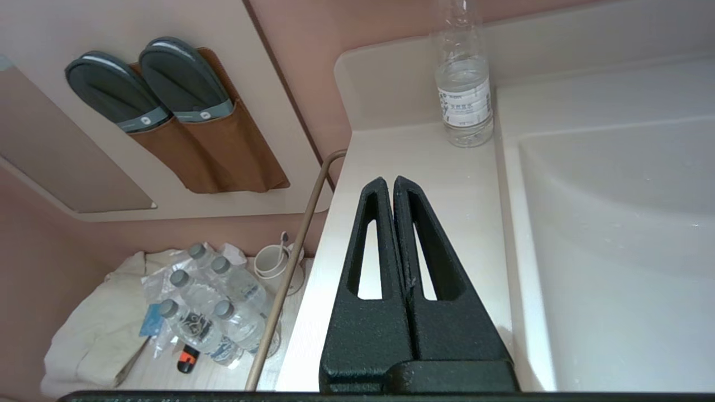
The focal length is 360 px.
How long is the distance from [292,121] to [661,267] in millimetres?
545

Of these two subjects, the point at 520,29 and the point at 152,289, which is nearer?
the point at 520,29

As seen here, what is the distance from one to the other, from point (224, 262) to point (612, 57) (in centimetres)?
73.8

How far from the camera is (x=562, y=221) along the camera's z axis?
0.410 m

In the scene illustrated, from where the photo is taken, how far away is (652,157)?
38.9 centimetres

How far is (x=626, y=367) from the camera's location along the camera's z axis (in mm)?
325

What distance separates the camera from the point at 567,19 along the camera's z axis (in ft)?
1.372

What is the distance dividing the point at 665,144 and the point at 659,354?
21.6 cm

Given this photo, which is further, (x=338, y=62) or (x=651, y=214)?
(x=338, y=62)

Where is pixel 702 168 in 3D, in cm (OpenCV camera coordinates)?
(37.3, -4.2, 38.2)

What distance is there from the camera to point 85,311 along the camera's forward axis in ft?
4.388

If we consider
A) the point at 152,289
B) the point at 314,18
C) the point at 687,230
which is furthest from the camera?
the point at 152,289

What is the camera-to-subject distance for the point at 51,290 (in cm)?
126.3

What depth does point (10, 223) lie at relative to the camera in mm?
1124

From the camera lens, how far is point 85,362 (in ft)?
3.926

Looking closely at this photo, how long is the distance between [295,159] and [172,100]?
231 mm

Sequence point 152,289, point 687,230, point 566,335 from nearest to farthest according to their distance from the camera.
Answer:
1. point 566,335
2. point 687,230
3. point 152,289

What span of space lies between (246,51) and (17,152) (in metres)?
0.758

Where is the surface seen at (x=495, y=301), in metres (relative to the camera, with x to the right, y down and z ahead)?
(0.134, 0.093, 0.349)

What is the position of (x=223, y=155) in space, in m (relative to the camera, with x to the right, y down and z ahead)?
(-0.250, -0.096, 0.668)

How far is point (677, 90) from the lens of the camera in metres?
0.386

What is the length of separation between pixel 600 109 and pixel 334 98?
371 mm

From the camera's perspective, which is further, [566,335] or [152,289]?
[152,289]
